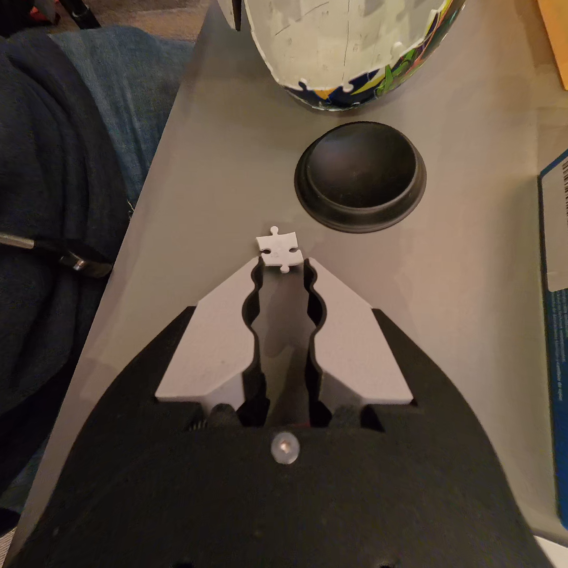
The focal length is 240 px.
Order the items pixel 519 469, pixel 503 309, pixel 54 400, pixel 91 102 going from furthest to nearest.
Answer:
pixel 91 102 > pixel 54 400 > pixel 503 309 > pixel 519 469

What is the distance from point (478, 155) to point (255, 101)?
17.9 cm

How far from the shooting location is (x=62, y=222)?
164 millimetres

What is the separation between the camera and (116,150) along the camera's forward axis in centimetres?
21.9

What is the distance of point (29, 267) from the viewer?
141 millimetres

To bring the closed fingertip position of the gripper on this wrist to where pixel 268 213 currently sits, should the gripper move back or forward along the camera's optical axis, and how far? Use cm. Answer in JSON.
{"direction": "forward", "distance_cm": 2.3}

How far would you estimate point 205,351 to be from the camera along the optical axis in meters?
0.075

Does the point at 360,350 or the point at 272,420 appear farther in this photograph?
the point at 272,420

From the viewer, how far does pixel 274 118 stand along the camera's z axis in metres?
0.200

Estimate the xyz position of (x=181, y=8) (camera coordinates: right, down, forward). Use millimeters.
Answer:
(-617, -1665, 1440)

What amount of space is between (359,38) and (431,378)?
16.8 cm

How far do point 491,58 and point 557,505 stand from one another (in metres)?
0.292

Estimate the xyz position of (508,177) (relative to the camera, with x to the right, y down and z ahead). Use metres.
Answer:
(0.149, -0.071, 0.158)

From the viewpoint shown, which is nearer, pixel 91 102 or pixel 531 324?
pixel 531 324

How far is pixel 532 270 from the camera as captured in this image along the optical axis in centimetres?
14.0

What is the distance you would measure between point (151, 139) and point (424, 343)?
292 mm

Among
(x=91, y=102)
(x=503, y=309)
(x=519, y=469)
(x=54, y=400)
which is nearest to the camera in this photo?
(x=519, y=469)

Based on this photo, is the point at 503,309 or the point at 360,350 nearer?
the point at 360,350

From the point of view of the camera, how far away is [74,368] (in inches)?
6.52

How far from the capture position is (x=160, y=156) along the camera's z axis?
20.4 centimetres

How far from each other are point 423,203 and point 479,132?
0.234 ft

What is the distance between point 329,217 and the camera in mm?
163

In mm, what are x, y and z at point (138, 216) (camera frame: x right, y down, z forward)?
(-116, -54, 190)

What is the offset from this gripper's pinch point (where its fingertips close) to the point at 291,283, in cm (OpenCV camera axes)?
(0.5, 1.4, 0.6)

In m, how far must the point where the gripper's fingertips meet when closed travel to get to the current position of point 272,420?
0.095

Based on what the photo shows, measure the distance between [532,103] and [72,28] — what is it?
244.9 cm

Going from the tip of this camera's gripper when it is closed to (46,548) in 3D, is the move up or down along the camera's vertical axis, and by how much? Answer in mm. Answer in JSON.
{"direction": "down", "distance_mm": 59}
